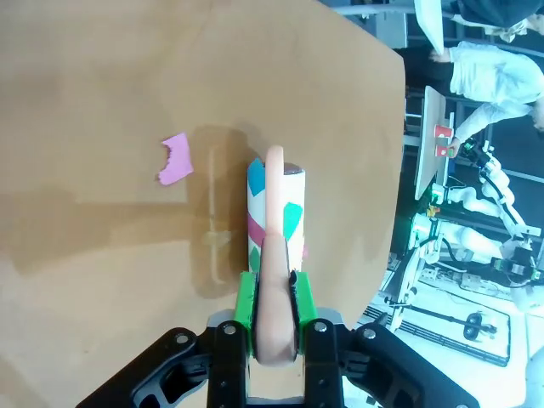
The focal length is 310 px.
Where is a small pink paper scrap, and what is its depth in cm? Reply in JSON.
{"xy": [174, 161], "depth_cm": 18.3}
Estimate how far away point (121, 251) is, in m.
0.163
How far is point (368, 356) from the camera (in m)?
0.098
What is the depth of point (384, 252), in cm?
72.8
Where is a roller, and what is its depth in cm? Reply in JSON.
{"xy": [276, 213], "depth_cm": 17.0}
